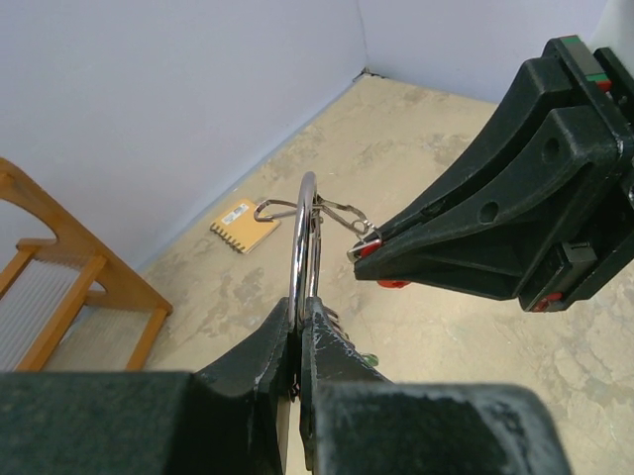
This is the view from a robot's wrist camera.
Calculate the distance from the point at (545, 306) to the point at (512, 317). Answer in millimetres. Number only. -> 316
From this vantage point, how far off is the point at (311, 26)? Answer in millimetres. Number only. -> 745
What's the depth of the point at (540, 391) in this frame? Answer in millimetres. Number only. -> 405
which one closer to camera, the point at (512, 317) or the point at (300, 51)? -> point at (512, 317)
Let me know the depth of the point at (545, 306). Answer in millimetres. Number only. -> 176
